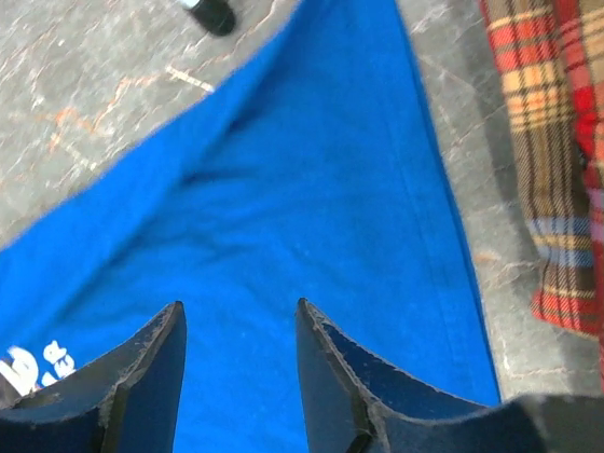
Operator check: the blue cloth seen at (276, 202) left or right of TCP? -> right
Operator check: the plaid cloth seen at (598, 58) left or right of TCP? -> right
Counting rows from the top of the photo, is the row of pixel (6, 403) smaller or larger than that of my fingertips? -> larger
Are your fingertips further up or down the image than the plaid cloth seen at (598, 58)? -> down
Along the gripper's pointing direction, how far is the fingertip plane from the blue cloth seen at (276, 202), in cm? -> 11 cm
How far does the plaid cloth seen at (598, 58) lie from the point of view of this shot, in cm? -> 16 cm
